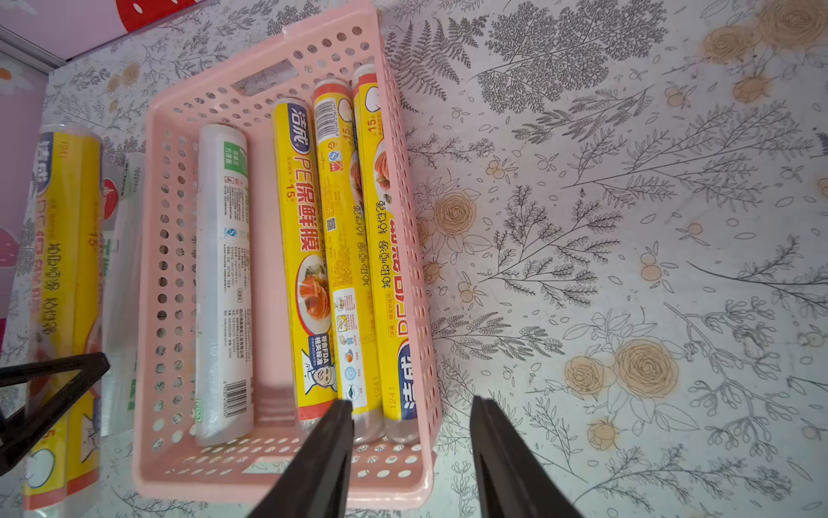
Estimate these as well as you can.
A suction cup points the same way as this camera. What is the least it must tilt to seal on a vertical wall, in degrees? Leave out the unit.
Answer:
72
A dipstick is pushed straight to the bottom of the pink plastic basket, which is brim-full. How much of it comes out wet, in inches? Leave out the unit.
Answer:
3.3
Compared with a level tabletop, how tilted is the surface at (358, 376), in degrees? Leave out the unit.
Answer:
24
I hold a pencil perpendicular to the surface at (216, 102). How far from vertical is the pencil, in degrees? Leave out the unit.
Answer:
78
